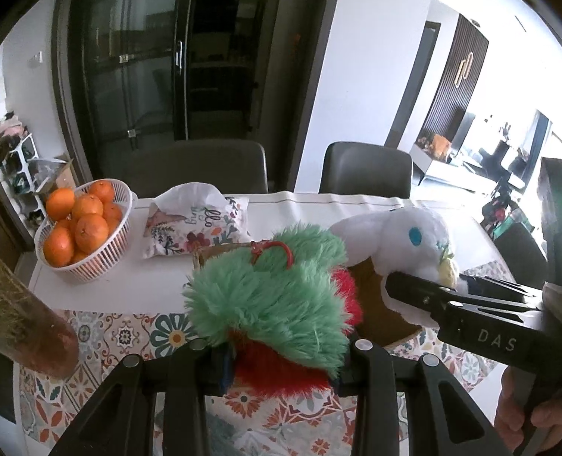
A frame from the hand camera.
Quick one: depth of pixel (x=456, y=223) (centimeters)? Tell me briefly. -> About 64.5 centimeters.
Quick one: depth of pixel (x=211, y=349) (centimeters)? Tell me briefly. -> About 7.1 centimeters.
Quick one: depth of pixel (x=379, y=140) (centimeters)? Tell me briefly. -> About 143.3 centimeters.
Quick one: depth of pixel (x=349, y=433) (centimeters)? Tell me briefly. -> About 22.3 centimeters.
